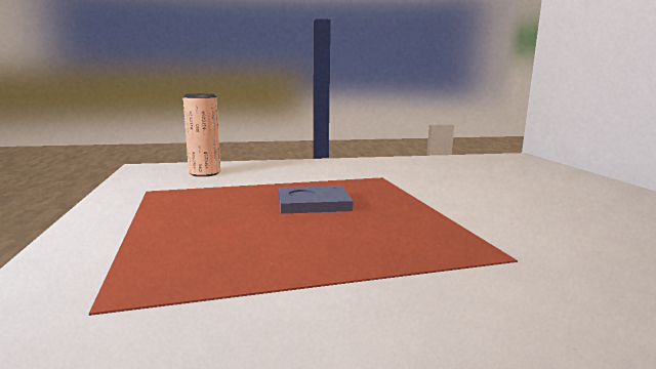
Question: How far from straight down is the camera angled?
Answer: 75 deg

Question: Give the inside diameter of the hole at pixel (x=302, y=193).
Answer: 4 cm

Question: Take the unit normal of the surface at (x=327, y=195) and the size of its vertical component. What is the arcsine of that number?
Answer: 90 deg

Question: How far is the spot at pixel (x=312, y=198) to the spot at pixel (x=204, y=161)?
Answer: 25 cm

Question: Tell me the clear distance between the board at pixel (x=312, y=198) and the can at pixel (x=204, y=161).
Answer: 17 cm

